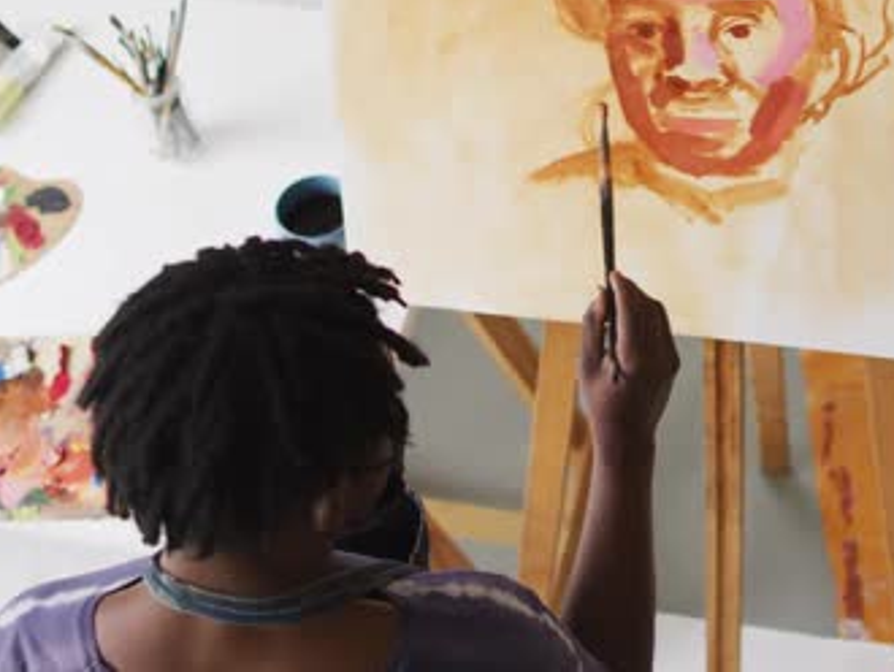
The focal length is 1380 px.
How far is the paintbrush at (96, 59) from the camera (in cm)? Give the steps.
Edge pixels: (56, 25), (147, 95)
Real size parallel to the image plane ≈ 14.7 cm
Size in pixels = √((147 - 56)² + (95 - 25)²) = 115 px
Depth = focal length · real size / size in pixels = 1380 · 14.7 / 115 = 176.4 cm
